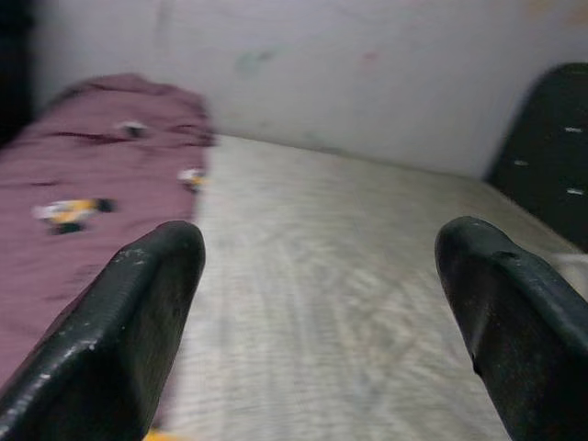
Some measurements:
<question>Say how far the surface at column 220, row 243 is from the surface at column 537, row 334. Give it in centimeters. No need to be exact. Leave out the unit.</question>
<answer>75</answer>
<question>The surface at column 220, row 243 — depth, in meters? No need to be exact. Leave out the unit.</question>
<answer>0.79</answer>
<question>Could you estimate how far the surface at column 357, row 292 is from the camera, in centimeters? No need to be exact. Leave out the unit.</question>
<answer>76</answer>
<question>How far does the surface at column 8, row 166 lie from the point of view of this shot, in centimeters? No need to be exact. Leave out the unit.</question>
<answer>82</answer>
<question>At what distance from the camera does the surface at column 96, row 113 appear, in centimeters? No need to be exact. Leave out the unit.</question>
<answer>104</answer>
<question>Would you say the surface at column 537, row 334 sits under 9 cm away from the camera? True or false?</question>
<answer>true</answer>
